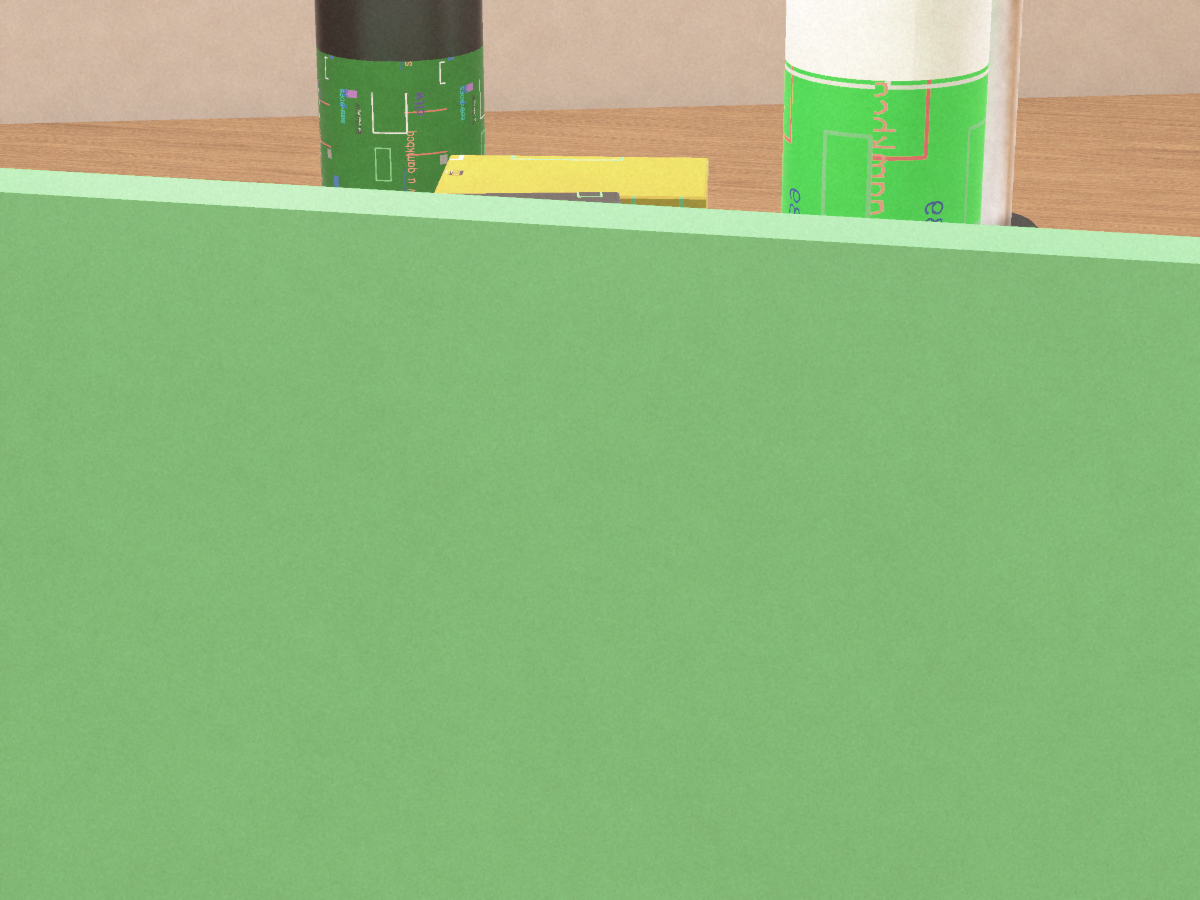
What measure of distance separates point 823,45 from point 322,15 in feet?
0.752

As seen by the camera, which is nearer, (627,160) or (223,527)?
(223,527)

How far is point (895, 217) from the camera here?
3.648 feet

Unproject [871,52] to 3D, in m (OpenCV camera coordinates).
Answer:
(0.113, -0.166, 1.088)

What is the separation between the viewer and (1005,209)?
1.311m

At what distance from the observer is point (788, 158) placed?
3.727 feet

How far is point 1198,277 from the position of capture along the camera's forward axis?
0.525 meters

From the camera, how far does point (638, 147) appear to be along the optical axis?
432.2 cm

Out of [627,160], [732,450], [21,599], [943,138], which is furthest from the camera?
[943,138]

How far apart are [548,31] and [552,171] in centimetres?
363.1

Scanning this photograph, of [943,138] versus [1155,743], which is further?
[943,138]

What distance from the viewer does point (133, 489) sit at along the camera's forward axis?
0.597m

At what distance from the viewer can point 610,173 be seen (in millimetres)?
951

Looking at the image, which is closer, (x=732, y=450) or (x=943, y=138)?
(x=732, y=450)

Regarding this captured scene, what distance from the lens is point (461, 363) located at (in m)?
0.568

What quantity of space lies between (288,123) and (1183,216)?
153.9 cm

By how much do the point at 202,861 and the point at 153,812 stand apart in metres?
0.017

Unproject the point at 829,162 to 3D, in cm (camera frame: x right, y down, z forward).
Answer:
(9.8, -12.3, 111.3)

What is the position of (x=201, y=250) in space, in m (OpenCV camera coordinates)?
(-0.088, -0.044, 0.572)

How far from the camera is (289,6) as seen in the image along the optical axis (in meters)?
4.467

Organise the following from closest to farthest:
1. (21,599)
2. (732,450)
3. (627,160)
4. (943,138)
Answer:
(732,450) < (21,599) < (627,160) < (943,138)

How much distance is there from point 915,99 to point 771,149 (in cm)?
323.6

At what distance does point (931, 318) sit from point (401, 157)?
65.4 cm
